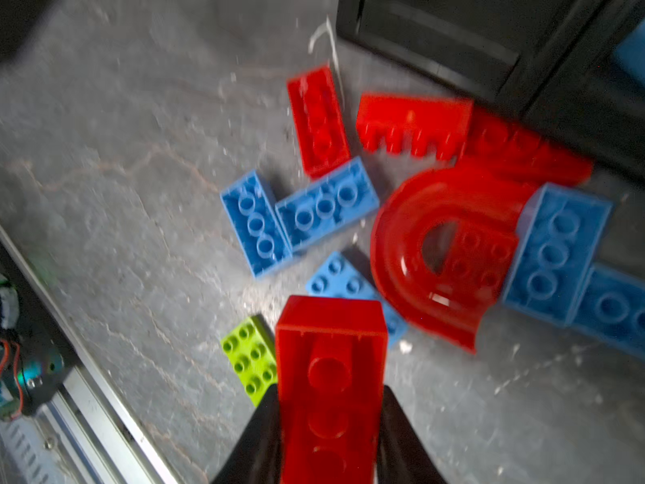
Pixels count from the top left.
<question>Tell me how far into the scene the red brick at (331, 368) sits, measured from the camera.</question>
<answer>7.3 centimetres.</answer>
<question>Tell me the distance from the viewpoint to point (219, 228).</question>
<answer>Estimated at 22.3 centimetres.</answer>
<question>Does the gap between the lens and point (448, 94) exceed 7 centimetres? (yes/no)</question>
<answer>Yes.</answer>
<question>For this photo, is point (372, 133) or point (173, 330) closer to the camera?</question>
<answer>Point (372, 133) sits closer.</answer>
